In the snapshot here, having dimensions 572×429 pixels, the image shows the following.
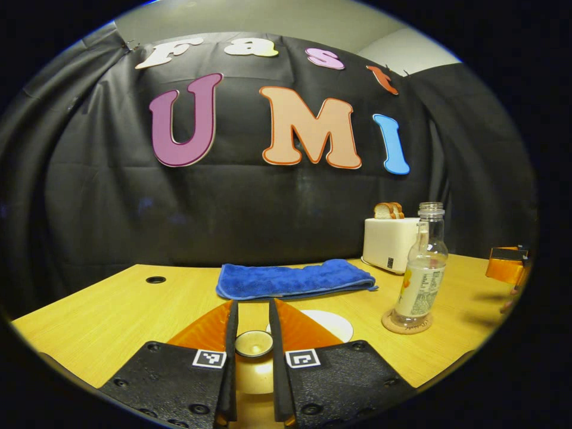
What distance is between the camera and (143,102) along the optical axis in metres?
0.407

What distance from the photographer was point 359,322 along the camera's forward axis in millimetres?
231

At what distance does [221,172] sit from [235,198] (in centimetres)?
9.2

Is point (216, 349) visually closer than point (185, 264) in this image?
Yes

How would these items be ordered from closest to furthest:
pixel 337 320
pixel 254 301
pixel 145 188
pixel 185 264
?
1. pixel 337 320
2. pixel 254 301
3. pixel 145 188
4. pixel 185 264

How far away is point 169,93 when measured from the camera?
0.396 meters

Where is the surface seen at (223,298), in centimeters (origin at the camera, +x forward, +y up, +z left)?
(32.5, -18.7, 11.7)

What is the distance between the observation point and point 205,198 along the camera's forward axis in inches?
19.33

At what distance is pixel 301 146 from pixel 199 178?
0.307 meters

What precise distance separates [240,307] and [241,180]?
0.366 m

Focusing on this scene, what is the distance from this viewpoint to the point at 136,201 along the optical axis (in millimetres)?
436

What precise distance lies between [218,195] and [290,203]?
205 mm

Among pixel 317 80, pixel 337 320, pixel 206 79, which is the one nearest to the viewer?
pixel 337 320

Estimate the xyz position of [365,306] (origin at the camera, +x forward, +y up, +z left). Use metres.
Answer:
(0.281, -0.180, -0.148)

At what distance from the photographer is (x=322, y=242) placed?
22.87 inches

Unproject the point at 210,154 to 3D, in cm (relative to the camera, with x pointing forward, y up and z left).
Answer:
(47.6, 19.4, 20.4)

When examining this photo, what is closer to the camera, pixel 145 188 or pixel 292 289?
pixel 292 289

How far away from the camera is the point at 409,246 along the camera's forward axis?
0.394 metres

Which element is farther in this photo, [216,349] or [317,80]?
[317,80]

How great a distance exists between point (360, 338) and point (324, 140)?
560mm

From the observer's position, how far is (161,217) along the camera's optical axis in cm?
46.5

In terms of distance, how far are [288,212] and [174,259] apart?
383mm

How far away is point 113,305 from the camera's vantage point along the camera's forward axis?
0.193 meters
